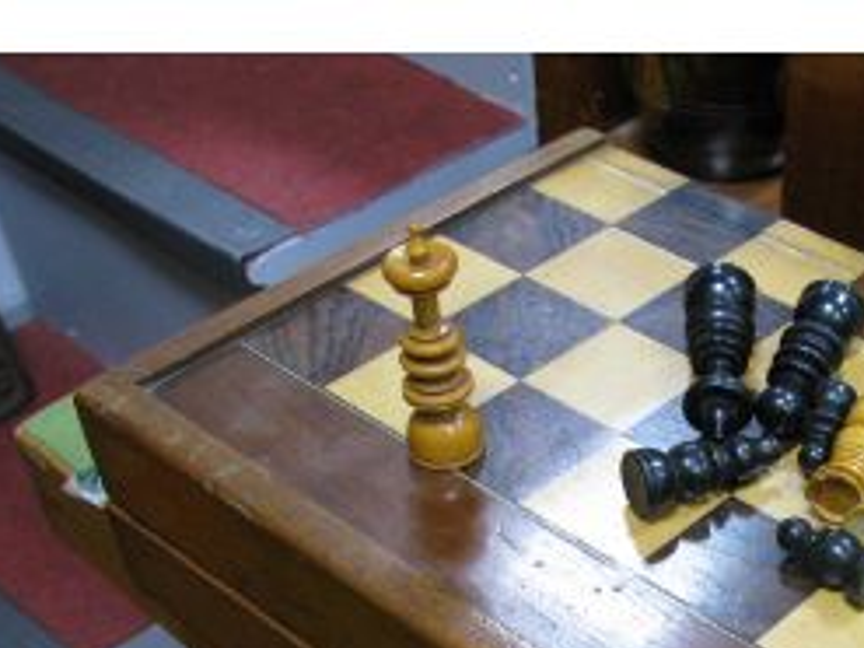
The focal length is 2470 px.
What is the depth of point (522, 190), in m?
1.043
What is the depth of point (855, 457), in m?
0.877
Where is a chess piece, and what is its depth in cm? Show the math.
Position in the image: (432, 359)
Opposite edges: (414, 225), (449, 467)
Size in pixels = √((449 - 414)² + (467 - 225)²) = 245 px
Real size ≈ 8.7 cm
Depth = focal length · real size / size in pixels = 2470 · 8.7 / 245 = 87.7 cm
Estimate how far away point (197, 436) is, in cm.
91.2
